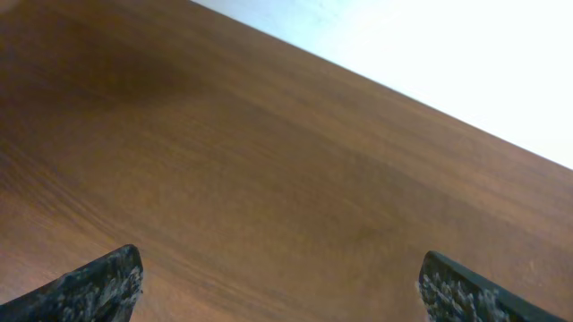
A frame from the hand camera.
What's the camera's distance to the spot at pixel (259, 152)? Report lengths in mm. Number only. 434
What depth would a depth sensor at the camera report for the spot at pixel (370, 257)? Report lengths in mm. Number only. 386
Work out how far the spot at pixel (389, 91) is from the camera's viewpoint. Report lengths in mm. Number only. 516
